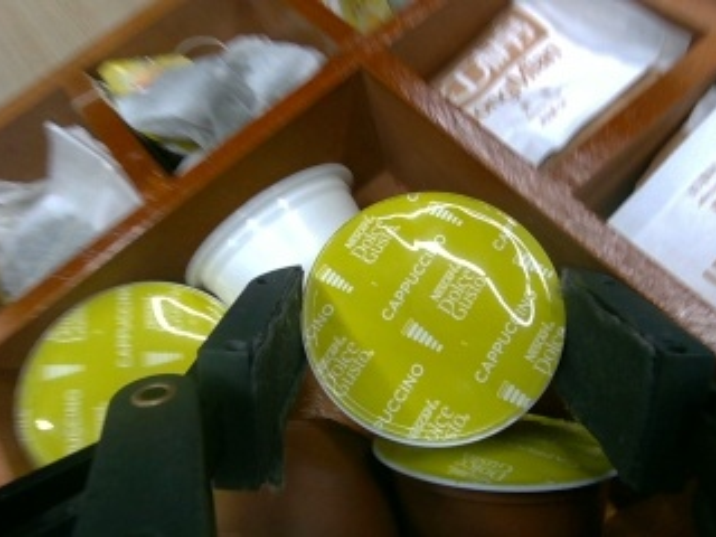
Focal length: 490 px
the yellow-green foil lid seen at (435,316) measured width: 4.5 cm
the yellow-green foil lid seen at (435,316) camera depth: 8.2 cm
